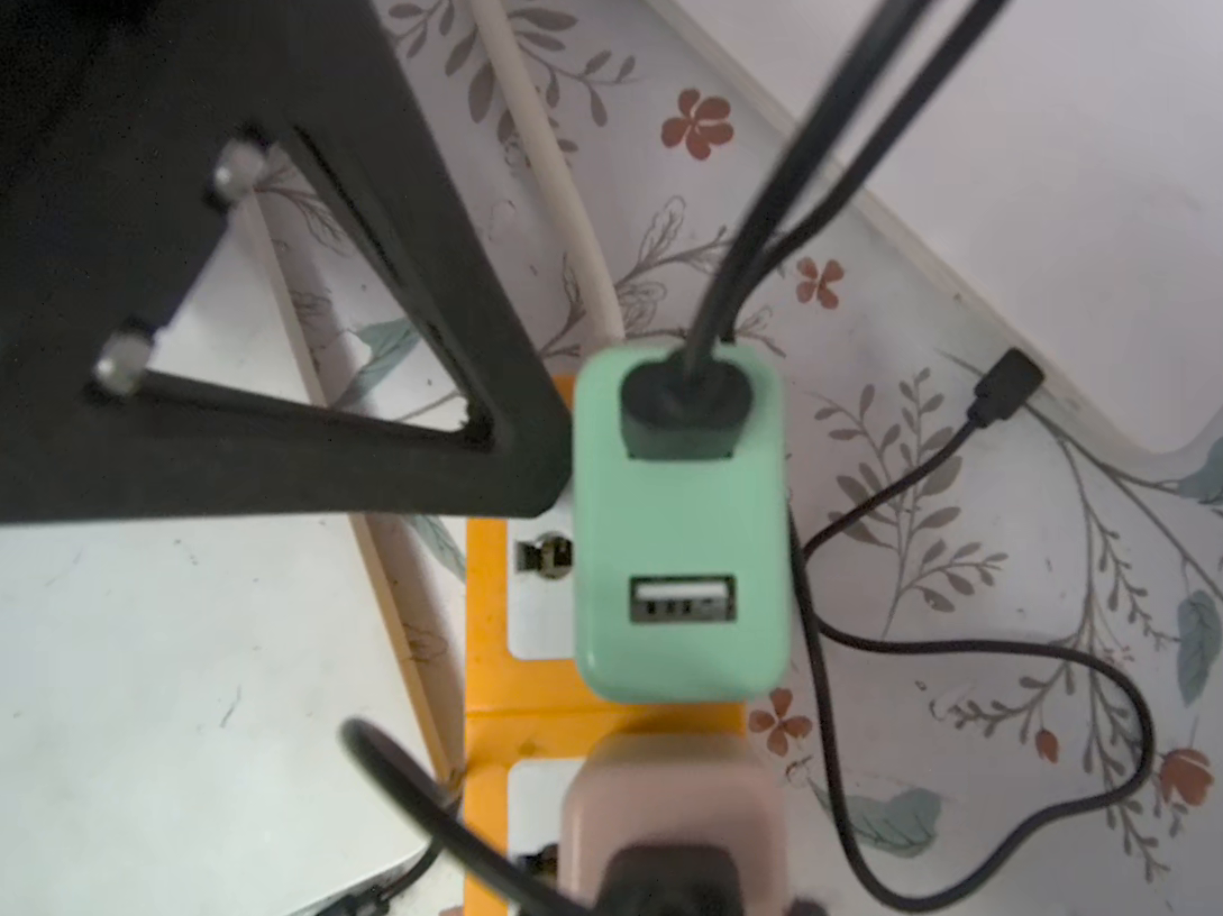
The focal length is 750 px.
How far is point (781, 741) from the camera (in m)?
0.16
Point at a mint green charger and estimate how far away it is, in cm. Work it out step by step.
Pixel: (678, 569)
Opposite edges: (575, 524), (786, 524)
Span in the image = 786 − 575 = 211 px
Real span ≈ 2.4 cm
Depth = focal length × real span ÷ span in the image = 750 × 2.4 ÷ 211 = 8.5 cm
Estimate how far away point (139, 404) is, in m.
0.07
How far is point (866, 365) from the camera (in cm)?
17.3
